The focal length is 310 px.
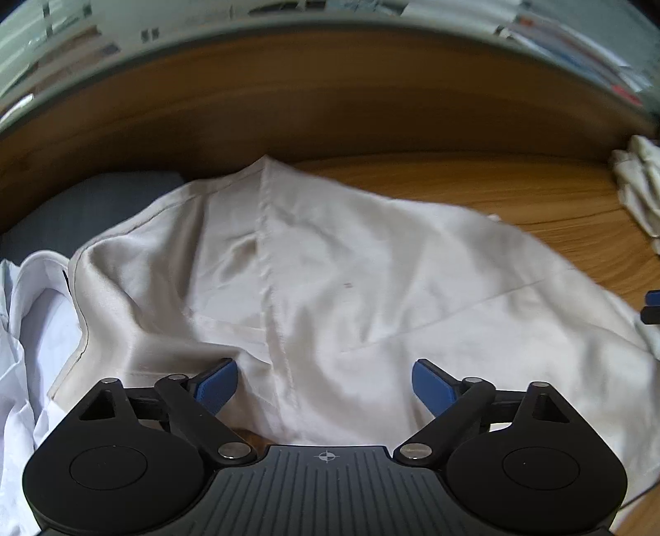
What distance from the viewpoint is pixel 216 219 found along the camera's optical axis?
0.774 ft

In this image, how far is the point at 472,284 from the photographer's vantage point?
0.207 metres

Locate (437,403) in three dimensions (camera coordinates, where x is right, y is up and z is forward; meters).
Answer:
(0.043, -0.050, 0.113)

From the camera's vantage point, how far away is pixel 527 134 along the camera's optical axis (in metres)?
0.285

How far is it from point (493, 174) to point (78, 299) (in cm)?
37.5

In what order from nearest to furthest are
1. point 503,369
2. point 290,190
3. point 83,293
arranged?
point 83,293
point 503,369
point 290,190

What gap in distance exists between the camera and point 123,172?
0.712 ft

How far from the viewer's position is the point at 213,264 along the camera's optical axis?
0.218m

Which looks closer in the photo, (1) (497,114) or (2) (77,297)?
(2) (77,297)

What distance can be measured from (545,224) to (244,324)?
302 mm

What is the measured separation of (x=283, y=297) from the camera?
0.199 m

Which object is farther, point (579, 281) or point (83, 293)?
point (579, 281)

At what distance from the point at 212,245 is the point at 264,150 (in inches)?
3.83

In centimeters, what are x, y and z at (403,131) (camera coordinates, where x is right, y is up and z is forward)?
(7.0, 14.2, 26.6)

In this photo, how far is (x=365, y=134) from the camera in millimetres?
263

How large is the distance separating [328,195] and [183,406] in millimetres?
199

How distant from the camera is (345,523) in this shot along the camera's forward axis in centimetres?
3.9
